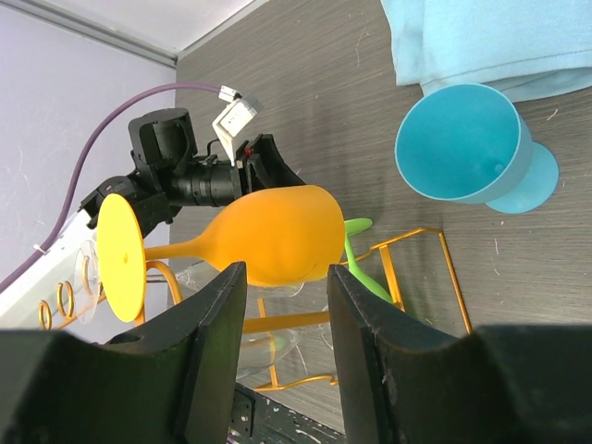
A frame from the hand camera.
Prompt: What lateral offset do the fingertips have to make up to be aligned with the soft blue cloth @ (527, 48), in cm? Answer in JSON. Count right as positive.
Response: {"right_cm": 21.3}

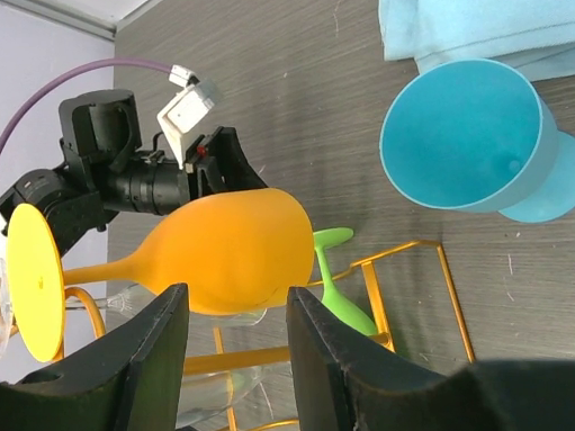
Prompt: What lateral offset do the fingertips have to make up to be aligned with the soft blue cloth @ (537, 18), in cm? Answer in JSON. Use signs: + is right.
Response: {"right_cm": 21.1}

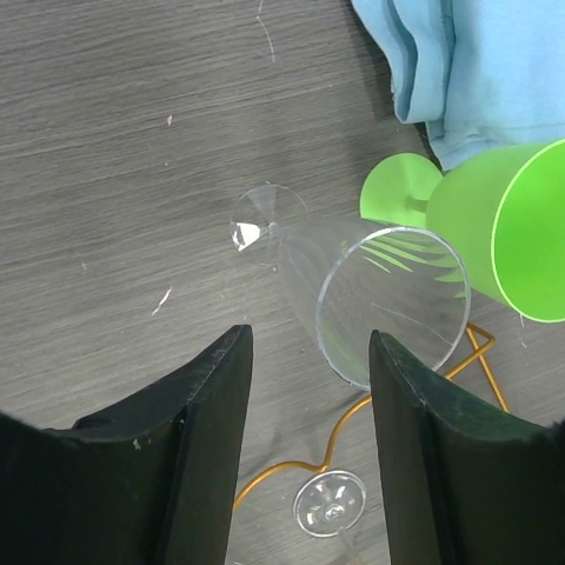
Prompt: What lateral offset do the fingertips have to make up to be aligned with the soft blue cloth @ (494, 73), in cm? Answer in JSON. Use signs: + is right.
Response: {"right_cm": 11.8}

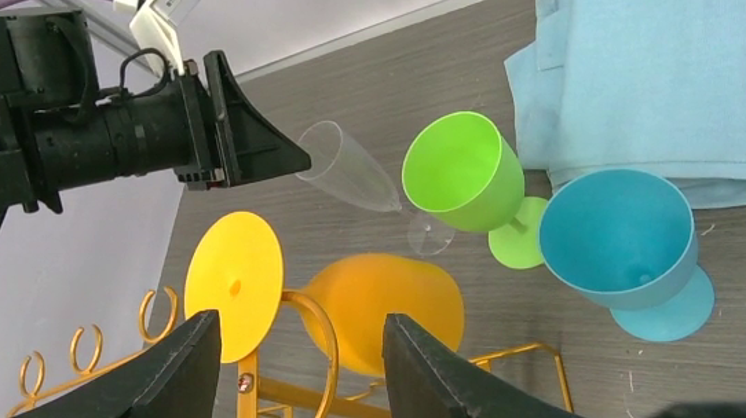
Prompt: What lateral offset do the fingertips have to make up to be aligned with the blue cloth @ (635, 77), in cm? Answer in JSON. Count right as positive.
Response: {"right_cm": 27.8}

